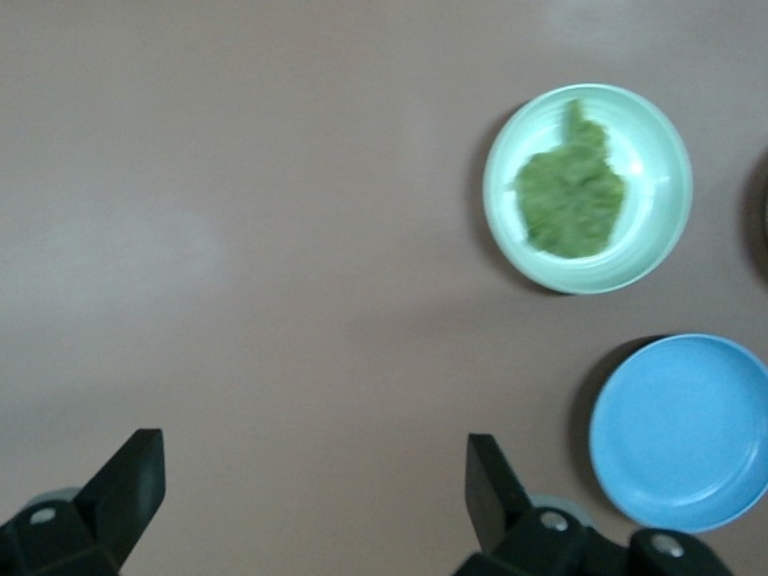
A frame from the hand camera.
What's the distance between the mint green plate at <656, 224> and the empty blue plate at <682, 429>?
~8.3 inches
need width of the mint green plate at <656, 224>
7.9 inches
